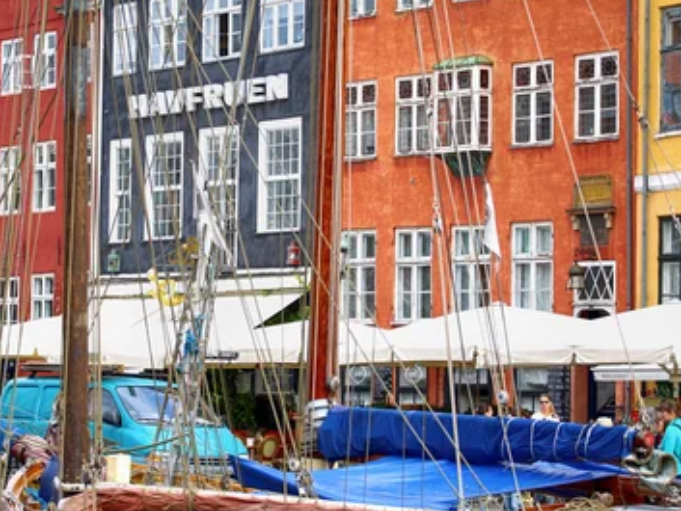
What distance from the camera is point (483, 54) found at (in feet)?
129

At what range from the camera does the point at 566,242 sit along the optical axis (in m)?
37.7

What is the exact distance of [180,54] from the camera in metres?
45.4

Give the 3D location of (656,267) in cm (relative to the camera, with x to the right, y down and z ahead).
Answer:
(524, 19, 3572)

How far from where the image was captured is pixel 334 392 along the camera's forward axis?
18377 millimetres

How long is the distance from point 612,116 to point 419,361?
349 inches

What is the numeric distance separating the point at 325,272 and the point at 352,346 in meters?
10.9

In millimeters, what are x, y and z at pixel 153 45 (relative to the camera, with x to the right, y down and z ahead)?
(-4006, -4504, 45689)

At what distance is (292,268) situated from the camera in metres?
41.7

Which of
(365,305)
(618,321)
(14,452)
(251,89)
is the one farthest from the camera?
(251,89)

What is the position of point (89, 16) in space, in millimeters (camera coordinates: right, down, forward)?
(-1880, -1794, 15977)

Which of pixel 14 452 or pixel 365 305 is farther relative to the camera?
pixel 365 305

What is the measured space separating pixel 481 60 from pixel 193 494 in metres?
25.7

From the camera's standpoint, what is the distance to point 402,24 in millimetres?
40840

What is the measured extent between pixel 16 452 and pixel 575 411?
19428mm

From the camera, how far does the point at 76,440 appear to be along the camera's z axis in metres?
15.0

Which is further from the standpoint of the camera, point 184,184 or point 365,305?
point 184,184

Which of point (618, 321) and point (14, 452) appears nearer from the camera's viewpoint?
point (14, 452)

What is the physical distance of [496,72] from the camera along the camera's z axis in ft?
128

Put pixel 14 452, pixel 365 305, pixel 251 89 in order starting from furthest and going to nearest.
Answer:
pixel 251 89 → pixel 365 305 → pixel 14 452

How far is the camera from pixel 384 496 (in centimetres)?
1650

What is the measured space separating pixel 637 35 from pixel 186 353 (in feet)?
65.7

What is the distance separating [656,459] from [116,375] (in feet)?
45.7
